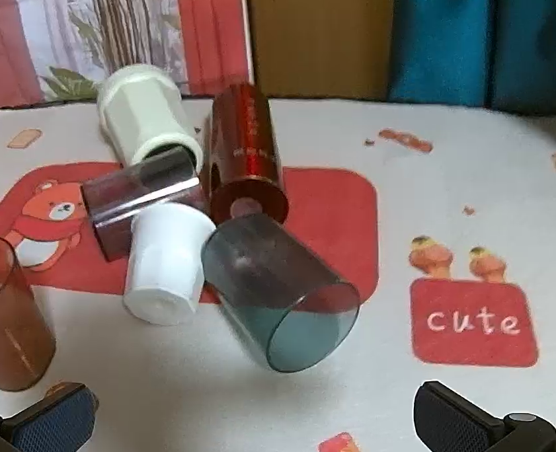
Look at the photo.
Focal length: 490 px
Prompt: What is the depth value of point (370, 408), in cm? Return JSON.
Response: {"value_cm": 29}

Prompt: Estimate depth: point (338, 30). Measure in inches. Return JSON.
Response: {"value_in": 25}

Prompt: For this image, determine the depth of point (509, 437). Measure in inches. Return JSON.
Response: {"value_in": 3}

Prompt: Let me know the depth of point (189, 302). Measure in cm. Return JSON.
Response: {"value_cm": 32}

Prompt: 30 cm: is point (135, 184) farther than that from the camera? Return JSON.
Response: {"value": true}

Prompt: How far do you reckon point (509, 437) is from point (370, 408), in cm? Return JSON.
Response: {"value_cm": 22}

